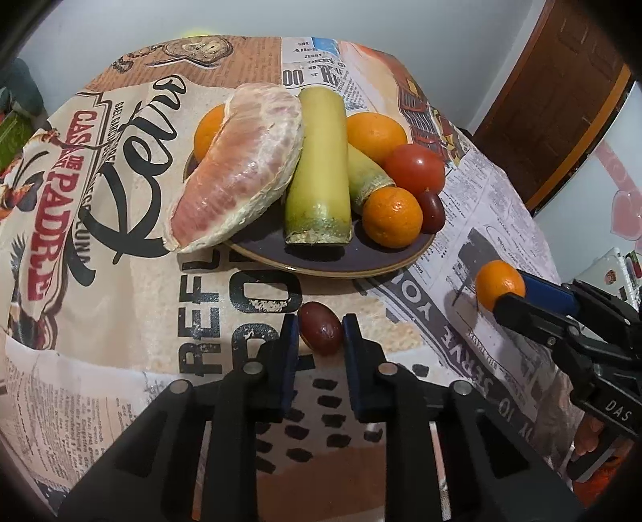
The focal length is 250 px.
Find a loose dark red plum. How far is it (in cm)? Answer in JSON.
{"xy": [320, 328], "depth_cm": 11.7}
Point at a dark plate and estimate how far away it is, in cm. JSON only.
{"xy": [345, 262], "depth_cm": 13.0}
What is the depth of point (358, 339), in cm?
9.7
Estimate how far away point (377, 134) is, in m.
0.18
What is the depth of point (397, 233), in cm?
13.5
